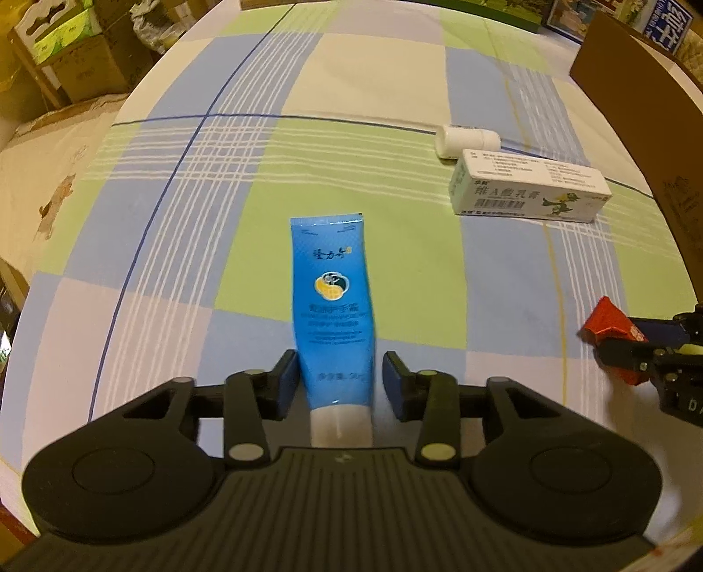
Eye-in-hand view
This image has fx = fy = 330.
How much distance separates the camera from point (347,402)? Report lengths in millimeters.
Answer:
139
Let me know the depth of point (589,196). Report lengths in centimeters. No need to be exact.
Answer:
18
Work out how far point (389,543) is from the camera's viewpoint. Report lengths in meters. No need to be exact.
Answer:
0.04
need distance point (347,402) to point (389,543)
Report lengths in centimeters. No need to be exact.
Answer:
10
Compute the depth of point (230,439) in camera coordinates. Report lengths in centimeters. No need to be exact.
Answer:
6
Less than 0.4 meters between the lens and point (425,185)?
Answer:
yes
